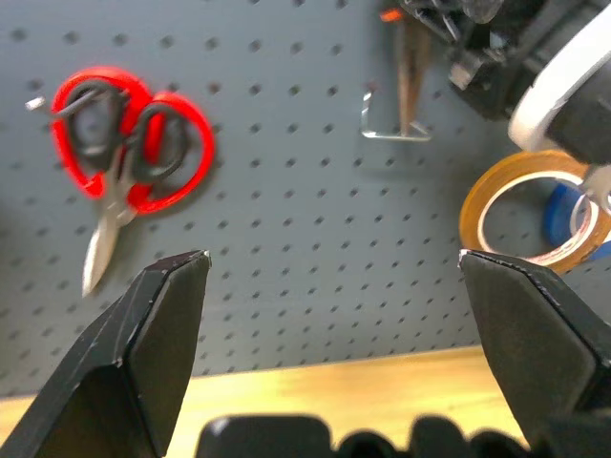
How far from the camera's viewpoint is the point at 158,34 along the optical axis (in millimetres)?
199

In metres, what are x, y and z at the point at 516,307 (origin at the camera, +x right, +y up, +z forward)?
(0.046, -0.016, 0.081)

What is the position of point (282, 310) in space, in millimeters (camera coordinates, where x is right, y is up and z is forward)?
(-21, -71, 339)

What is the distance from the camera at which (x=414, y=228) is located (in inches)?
12.19

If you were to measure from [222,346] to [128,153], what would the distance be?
0.689ft

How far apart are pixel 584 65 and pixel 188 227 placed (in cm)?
23.7

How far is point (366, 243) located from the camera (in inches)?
12.23

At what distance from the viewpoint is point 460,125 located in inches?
10.31

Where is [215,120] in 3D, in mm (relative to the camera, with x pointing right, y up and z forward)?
(-55, 69, 230)

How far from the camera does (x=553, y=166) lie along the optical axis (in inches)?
10.13

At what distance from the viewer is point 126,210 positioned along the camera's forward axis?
9.53 inches

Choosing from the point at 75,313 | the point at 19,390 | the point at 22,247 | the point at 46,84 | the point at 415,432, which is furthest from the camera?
the point at 19,390

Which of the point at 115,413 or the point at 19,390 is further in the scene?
the point at 19,390

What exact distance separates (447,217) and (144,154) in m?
0.231

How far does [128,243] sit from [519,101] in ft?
0.823

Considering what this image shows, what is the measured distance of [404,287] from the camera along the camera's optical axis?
1.144 feet

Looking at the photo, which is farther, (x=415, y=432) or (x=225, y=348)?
(x=225, y=348)

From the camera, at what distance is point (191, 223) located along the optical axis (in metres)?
0.270

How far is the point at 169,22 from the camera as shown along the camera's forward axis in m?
0.197

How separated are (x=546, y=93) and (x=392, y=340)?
308 mm

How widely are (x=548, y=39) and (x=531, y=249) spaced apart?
10.15 inches

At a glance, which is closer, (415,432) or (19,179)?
(415,432)

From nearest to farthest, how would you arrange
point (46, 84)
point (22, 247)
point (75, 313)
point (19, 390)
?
1. point (46, 84)
2. point (22, 247)
3. point (75, 313)
4. point (19, 390)
